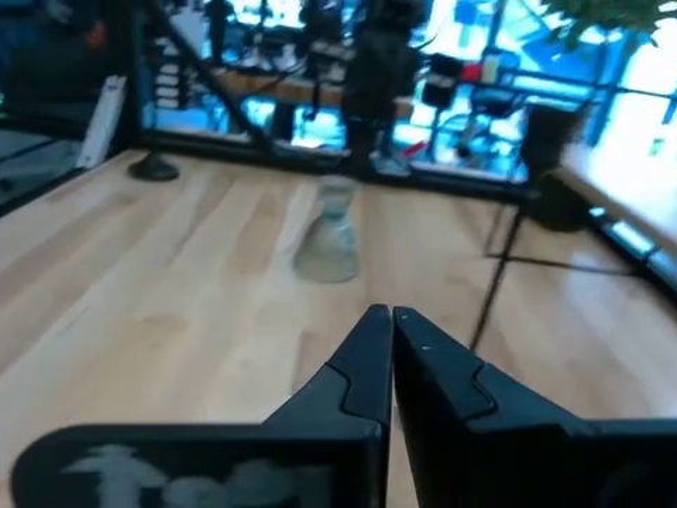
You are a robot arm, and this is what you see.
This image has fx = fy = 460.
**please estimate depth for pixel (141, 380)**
30.0 cm

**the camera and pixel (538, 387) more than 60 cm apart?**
nope

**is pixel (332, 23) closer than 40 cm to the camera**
nope

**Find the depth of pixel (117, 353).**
31.9 cm

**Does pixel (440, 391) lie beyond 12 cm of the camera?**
nope

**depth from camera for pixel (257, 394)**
30.3 cm

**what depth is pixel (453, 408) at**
6.2 cm

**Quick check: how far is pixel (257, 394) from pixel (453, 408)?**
26.0 cm

